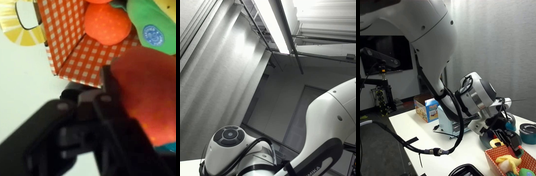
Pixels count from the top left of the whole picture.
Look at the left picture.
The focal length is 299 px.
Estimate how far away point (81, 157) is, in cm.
9.1
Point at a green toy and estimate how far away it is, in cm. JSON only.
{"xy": [159, 19], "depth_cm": 28.4}
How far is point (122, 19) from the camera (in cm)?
33.1
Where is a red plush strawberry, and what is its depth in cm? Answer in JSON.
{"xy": [150, 98], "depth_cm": 15.1}
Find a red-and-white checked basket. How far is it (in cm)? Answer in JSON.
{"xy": [53, 1], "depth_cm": 30.2}
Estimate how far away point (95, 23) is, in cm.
33.3
